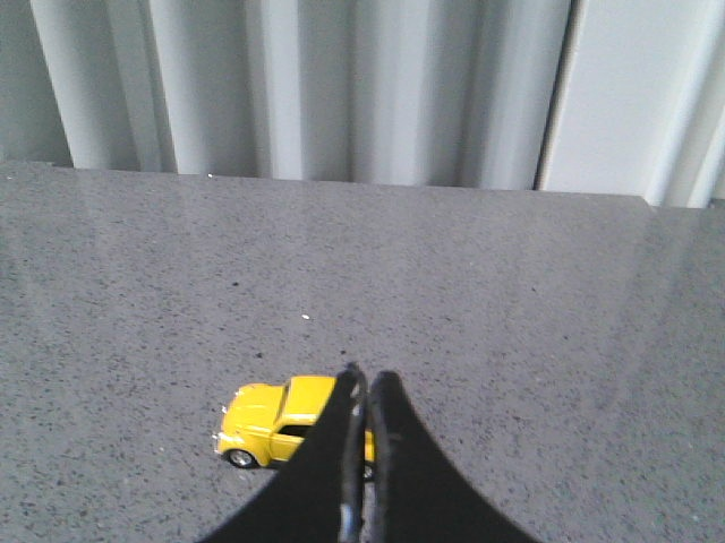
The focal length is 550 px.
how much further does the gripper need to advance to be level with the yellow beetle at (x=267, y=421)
6.4 in
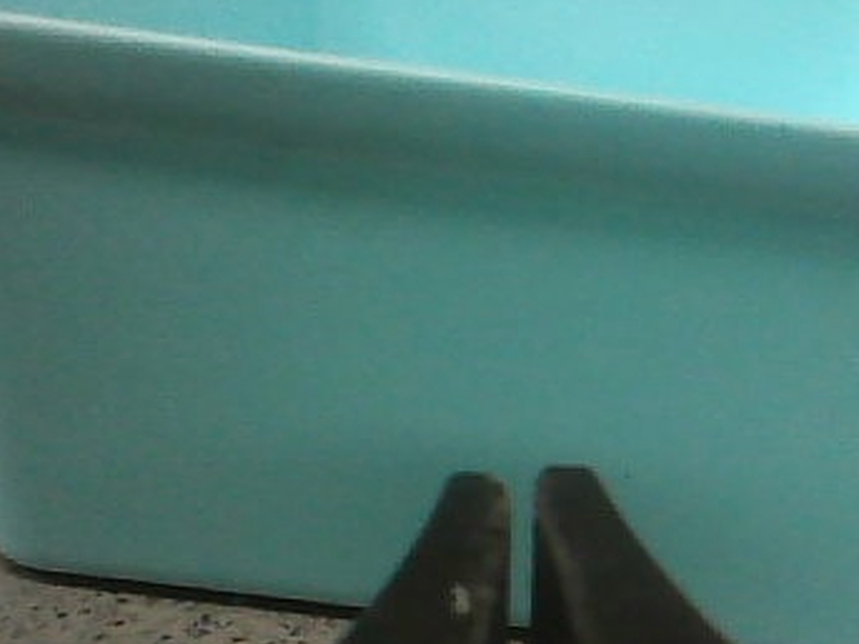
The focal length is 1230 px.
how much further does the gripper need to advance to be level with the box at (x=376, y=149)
2.8 in
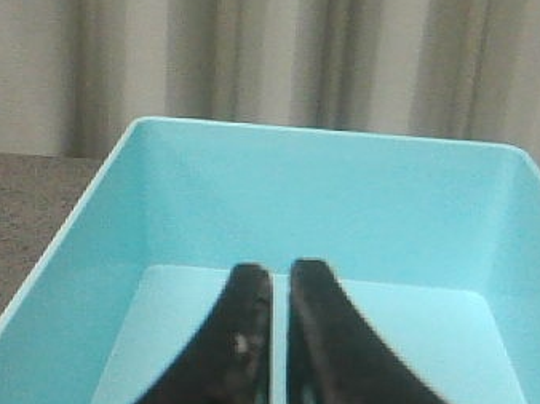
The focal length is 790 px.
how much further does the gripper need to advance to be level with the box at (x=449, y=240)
13.5 in
